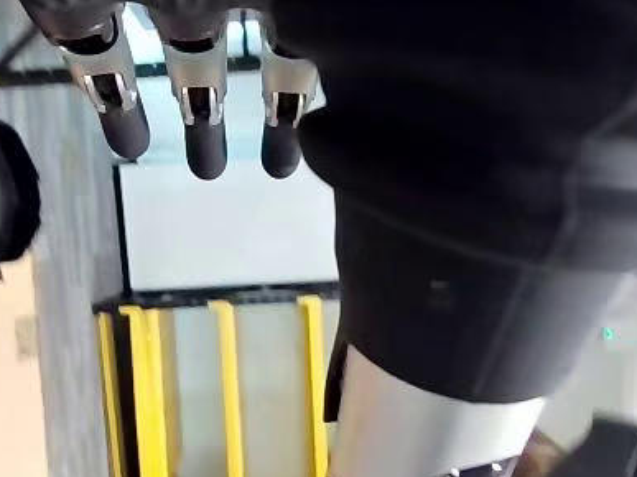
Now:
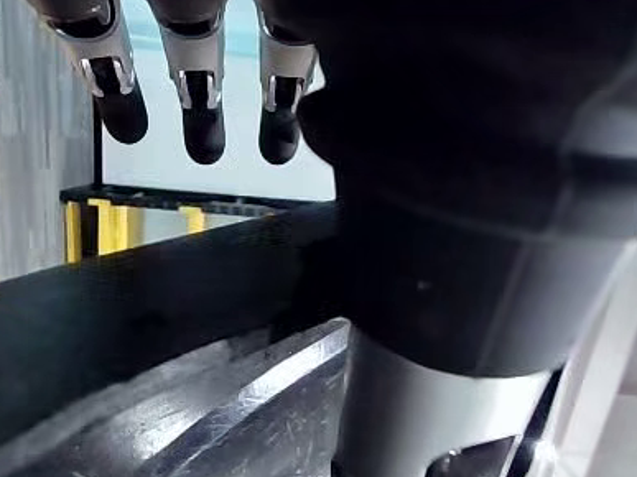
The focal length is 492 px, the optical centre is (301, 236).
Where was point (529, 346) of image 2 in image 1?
on the gripper
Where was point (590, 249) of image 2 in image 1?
on the gripper
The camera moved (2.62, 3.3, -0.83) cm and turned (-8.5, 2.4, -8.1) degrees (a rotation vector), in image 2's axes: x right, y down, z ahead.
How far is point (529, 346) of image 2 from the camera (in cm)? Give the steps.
Match in image 1: it moves with the camera, so can't triangulate
Depth by eye ~ 6.9 cm
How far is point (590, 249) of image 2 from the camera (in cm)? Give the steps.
Match in image 1: it moves with the camera, so can't triangulate
Depth by eye ~ 6.1 cm
